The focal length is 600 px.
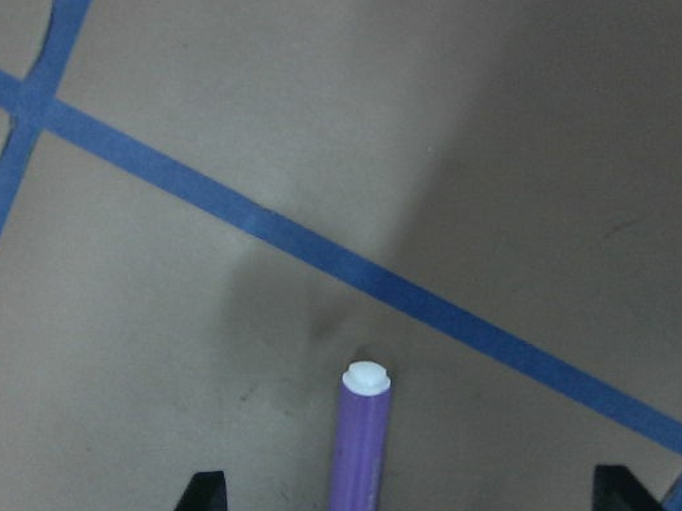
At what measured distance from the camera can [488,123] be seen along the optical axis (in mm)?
174

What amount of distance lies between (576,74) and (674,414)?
0.114 meters

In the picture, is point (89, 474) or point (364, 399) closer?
point (364, 399)

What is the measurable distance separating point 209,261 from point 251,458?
6.9cm

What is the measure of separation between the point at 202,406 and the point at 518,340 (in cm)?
10.5

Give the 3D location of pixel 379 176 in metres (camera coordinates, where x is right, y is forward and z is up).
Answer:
(0.012, 0.179, 0.024)

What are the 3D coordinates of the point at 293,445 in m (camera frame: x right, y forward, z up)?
(-0.016, 0.202, -0.064)

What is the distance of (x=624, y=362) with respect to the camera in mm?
189

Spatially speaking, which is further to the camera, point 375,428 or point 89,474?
point 89,474

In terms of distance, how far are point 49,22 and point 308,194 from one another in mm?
87

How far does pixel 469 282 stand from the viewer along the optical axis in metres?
0.185

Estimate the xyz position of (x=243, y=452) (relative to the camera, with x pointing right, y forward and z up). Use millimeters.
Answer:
(-33, 203, -67)

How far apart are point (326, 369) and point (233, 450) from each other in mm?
44

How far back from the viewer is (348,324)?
0.625ft

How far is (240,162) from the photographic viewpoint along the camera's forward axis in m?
0.180

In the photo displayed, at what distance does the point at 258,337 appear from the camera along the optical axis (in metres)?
0.193

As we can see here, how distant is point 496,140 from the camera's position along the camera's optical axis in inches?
6.89

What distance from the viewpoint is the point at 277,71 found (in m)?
0.174

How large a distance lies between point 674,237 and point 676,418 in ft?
0.201

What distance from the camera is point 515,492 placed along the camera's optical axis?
0.201 meters
